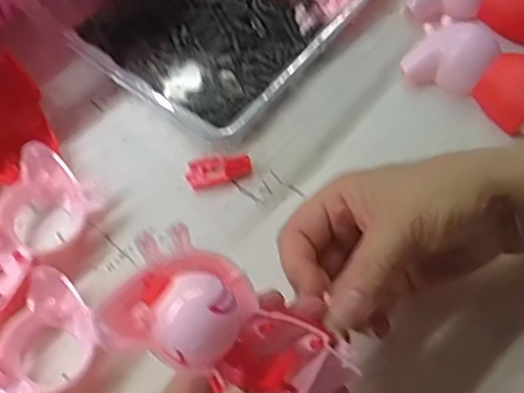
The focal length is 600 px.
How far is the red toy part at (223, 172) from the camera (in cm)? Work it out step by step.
Opposite edges: (185, 178), (251, 162)
Real size: about 4.1 cm
Apparent size = sqrt((251 - 185)^2 + (178 - 162)^2) = 68 px
Distance from the camera = focal length * real size / apparent size = 600 * 4.1 / 68 = 36.2 cm
